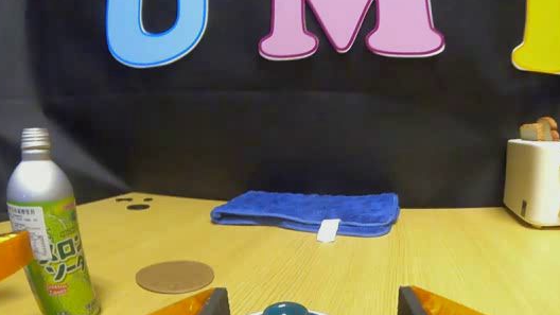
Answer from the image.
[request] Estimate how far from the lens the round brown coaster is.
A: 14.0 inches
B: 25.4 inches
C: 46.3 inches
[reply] A
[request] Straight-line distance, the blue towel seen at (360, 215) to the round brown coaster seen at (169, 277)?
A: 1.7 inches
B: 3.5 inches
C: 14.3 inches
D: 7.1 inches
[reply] C
